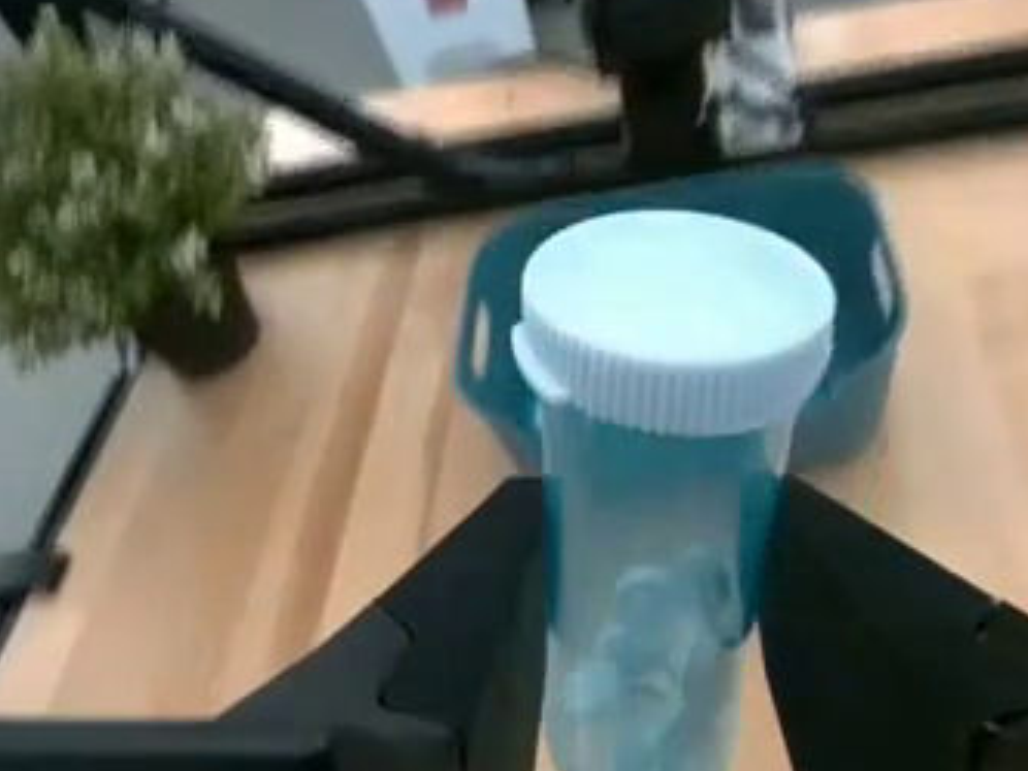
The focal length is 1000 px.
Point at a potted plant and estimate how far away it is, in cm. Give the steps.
Position in the image: (97, 184)
Edge pixels: (88, 345), (105, 30)
Size in the image = √((105 - 88)² + (345 - 30)²) = 315 px
True size ≈ 17.1 cm
Distance = focal length × true size / size in the image = 1000 × 17.1 / 315 = 54.3 cm
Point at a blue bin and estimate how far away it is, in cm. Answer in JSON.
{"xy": [806, 199], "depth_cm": 50.8}
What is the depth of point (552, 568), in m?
0.10
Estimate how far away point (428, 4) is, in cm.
229.7
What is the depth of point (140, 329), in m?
0.60
